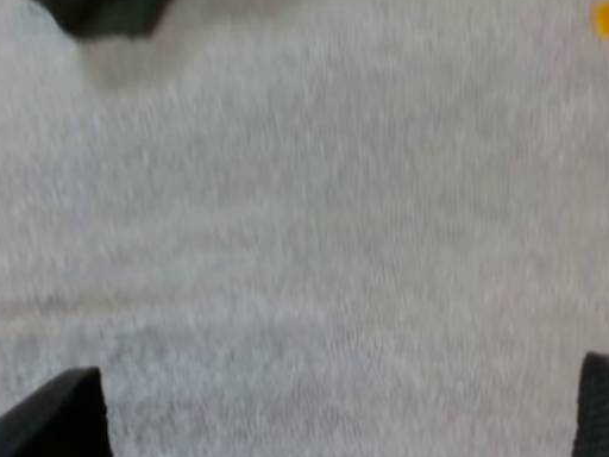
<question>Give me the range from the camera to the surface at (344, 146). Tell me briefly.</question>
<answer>Around 14.8 inches.</answer>
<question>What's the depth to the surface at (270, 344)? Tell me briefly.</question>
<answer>It's 12.3 inches away.</answer>
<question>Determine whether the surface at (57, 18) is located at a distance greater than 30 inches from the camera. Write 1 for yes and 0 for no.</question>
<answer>0</answer>
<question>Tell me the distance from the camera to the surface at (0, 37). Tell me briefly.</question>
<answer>19.2 inches.</answer>
